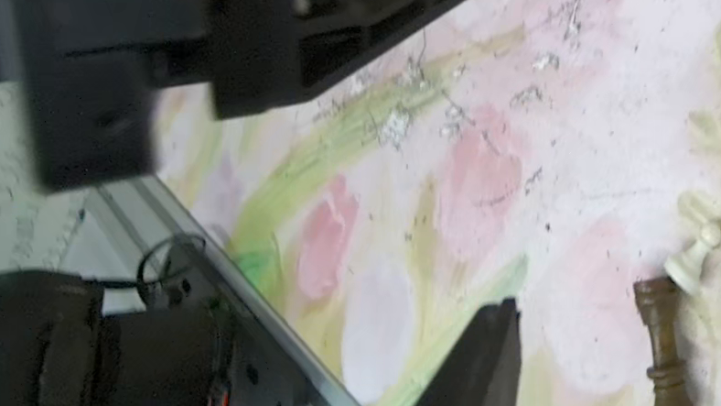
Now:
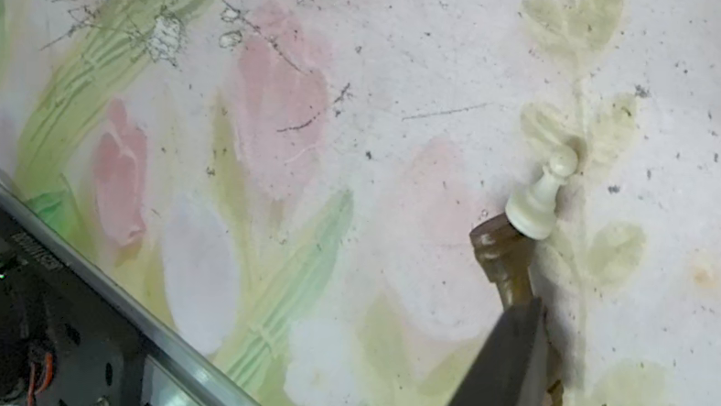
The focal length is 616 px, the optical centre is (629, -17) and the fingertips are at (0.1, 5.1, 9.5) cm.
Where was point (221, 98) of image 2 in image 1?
[431, 176]
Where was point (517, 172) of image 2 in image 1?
[670, 245]
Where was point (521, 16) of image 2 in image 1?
[686, 123]
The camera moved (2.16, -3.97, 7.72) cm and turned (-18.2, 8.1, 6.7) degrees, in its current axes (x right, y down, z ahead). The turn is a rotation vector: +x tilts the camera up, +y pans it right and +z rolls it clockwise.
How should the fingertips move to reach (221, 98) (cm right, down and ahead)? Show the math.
Same point in image 1: (431, 176)
Lens distortion: small
Without the rotation = (431, 176) rotated by (18.2, -8.1, -6.7) degrees = (356, 6)
Shift in x = 356 − 221 = 135 px
Pixels from centre = 356 − 629 = -273 px
Depth = (focal length × move right − pixels from centre × move ahead) ÷ shift = (616 × 2.16 − (-273) × 7.72) ÷ 135 = (1330.56 − (-2107.56)) ÷ 135 = 3438.12 ÷ 135 = 25.5 cm
Right of the camera ≈ -16.9 cm
Down from the camera ≈ 4.5 cm
From the fingertips = (right, down, depth) − fingertips = (-16.9, 4.5, 25.5) − (0.1, 5.1, 9.5) = (-17.0, -0.6, 16.0) cm
Between the fingers? no
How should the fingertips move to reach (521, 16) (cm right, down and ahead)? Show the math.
Same point in image 1: (686, 123)
Lens distortion: small, but non-square pixels can throw off triangulation
Depth by eye ≈ 19.1 cm
Right of the camera = (x − centre x) × depth ÷ focal length = (521 − 629) × 19.1 ÷ 616 = -3.3 cm
Down from the camera = (y − centre y) × depth ÷ focal length = (16 − (-17)) × 19.1 ÷ 616 = 1.0 cm
From the fingertips = (right, down, depth) − fingertips = (-3.3, 1.0, 19.1) − (0.1, 5.1, 9.5) = (-3.4, -4.1, 9.6) cm
Between the fingers? no
